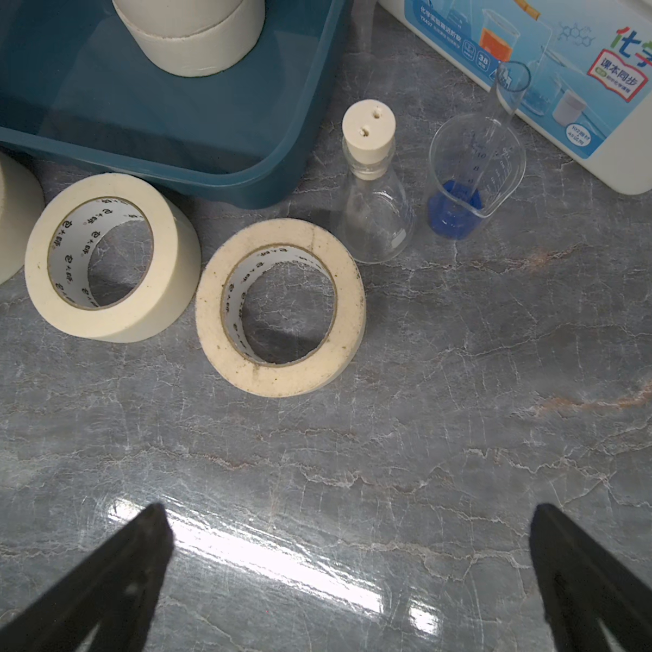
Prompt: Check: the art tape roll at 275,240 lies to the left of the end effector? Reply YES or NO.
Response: YES

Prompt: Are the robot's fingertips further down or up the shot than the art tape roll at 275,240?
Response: In the shot, the robot's fingertips appear further down.

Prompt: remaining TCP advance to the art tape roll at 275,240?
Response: 192 millimeters ahead.

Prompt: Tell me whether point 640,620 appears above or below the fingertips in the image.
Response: Point 640,620 appears below the fingertips in the image.

